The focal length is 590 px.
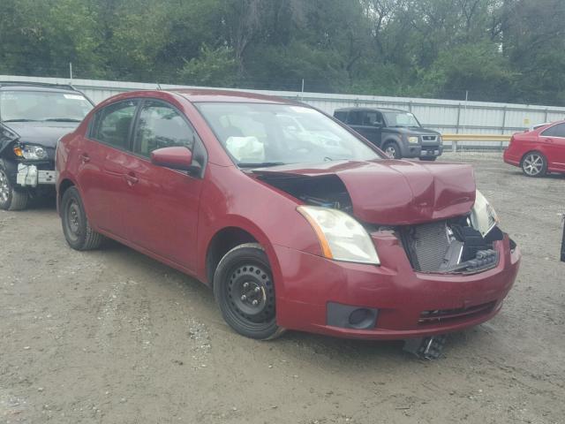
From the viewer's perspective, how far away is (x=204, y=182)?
4293 mm

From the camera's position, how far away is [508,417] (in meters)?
3.16

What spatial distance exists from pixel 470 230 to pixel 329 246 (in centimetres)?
118

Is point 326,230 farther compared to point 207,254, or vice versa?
point 207,254

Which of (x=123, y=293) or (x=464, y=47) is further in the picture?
(x=464, y=47)

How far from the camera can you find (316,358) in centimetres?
381

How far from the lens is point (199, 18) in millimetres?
37406

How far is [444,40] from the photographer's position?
47875 mm

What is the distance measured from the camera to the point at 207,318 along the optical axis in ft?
14.6

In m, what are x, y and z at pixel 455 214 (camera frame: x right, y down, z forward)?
(1.14, 0.01, 3.88)

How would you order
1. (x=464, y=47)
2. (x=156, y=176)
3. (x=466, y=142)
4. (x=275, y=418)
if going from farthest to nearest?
(x=464, y=47) → (x=466, y=142) → (x=156, y=176) → (x=275, y=418)

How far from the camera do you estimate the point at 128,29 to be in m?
34.6

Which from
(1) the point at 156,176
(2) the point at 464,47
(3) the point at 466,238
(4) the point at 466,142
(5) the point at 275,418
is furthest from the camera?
(2) the point at 464,47

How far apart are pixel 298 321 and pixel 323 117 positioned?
7.99 feet

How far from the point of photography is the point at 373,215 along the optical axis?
3.53 meters

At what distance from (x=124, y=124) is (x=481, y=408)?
3844 millimetres

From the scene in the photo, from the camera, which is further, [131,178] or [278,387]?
[131,178]

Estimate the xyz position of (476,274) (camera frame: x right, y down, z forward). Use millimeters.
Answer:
(1233, 396, 3746)

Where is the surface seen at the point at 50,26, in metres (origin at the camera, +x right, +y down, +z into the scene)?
(-11.42, -9.11, 29.00)

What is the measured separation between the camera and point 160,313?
4.54m

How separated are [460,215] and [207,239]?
1.75 metres

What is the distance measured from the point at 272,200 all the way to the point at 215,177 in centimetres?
62

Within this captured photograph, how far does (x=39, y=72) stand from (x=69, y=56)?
5.06m
